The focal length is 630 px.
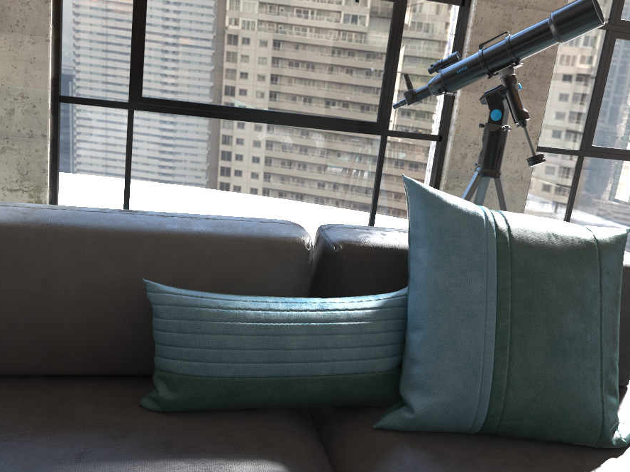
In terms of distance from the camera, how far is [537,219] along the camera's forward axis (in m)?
1.32

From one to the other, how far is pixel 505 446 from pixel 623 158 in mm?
2621

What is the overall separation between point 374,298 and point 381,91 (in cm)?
182

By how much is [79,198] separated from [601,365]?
7.27 ft

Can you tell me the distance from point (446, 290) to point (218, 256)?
1.51 ft

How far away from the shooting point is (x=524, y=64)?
2977mm

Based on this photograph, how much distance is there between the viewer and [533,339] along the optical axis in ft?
3.89

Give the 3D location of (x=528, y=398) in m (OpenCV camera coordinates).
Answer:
(0.40, 0.30, 1.16)

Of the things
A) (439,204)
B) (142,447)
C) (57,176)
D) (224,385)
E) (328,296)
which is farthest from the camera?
(57,176)

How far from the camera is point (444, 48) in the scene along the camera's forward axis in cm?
294

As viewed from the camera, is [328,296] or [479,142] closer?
[328,296]

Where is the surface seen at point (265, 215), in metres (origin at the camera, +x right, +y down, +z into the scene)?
(-0.23, -0.09, 2.94)

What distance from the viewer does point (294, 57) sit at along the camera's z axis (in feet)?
9.13

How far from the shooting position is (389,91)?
292 cm

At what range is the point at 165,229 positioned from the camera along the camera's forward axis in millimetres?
1282

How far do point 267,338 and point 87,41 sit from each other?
190cm

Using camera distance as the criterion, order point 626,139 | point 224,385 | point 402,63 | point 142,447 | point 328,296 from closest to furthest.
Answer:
1. point 142,447
2. point 224,385
3. point 328,296
4. point 402,63
5. point 626,139

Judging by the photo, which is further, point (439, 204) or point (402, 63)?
point (402, 63)

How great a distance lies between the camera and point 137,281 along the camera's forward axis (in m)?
1.24

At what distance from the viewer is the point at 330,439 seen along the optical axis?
4.05 ft

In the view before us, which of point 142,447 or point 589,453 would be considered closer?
point 142,447

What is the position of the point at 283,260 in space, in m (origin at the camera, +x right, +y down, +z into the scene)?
(-0.07, 0.05, 1.33)

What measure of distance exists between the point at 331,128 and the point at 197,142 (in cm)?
61
